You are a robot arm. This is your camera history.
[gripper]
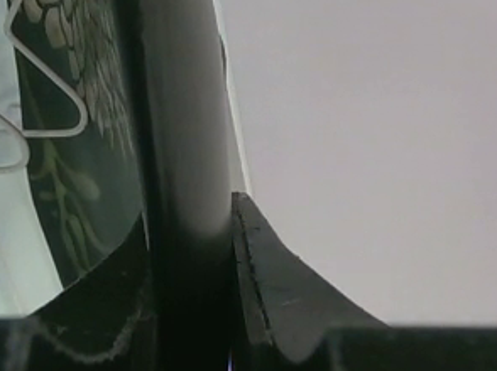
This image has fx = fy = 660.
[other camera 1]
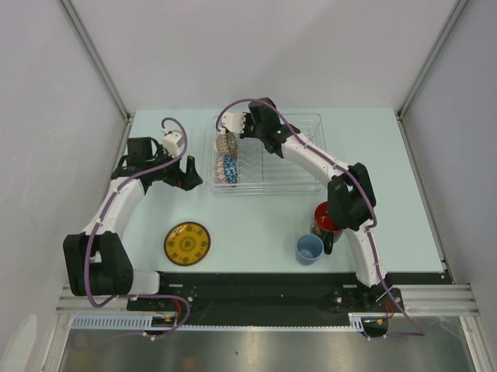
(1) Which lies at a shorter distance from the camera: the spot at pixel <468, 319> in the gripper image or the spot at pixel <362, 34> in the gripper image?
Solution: the spot at pixel <362, 34> in the gripper image
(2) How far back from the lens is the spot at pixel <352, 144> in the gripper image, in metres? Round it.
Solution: 0.40 meters
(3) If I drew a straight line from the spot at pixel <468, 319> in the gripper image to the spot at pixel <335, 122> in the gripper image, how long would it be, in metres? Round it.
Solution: 0.14 meters
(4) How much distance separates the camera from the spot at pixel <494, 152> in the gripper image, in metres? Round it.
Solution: 0.35 meters
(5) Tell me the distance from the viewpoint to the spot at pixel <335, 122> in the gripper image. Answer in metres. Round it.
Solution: 0.39 meters
